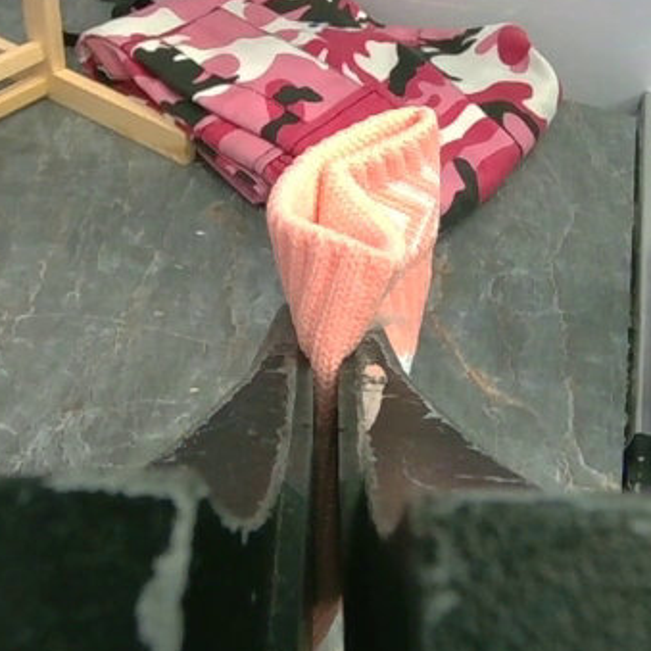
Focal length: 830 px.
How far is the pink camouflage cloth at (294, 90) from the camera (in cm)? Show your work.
Physical size ≈ 32.7 cm
Opposite edges: (84, 34), (527, 152)
Size in pixels = √((527 − 84)² + (152 − 34)²) = 458 px
Distance = focal length × physical size / size in pixels = 830 × 32.7 / 458 = 59.3 cm
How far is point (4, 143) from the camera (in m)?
0.567
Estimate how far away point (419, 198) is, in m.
0.147
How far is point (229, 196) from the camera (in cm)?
54.8
